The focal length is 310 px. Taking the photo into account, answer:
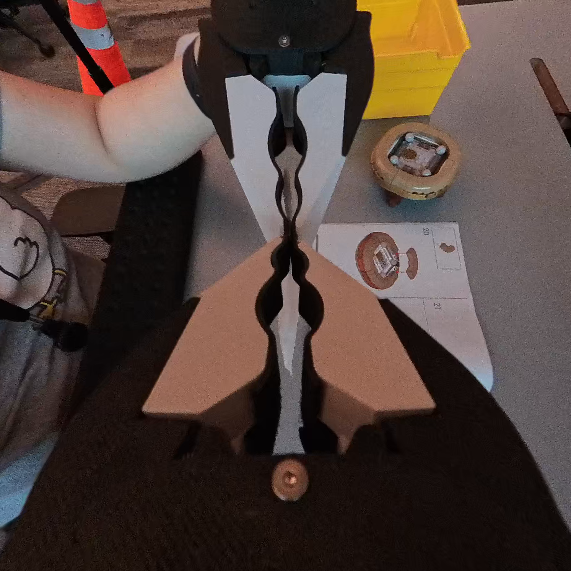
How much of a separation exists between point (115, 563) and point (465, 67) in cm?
63.2

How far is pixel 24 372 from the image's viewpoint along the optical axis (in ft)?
1.048

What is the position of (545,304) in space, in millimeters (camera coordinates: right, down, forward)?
(278, 18, 321)

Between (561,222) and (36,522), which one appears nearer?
(36,522)

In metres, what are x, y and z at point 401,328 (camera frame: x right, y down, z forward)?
(0.032, 0.011, 0.084)

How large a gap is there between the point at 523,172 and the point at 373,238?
0.712 feet

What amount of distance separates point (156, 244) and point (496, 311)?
15.47 inches

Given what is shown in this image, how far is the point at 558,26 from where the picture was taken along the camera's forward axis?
1.498ft

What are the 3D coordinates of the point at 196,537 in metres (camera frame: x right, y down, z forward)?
(-0.013, 0.036, 0.047)

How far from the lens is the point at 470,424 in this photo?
0.205ft

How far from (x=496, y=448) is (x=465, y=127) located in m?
0.485

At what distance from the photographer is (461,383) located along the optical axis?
0.231 feet

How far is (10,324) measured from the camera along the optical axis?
0.310 m

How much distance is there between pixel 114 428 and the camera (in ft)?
0.212

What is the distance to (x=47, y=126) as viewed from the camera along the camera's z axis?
1.042ft

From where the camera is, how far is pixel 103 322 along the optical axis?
349mm

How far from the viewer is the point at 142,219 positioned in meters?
0.390

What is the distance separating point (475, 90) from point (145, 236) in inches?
20.27

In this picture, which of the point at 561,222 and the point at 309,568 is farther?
the point at 561,222

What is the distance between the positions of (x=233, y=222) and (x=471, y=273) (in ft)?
0.960
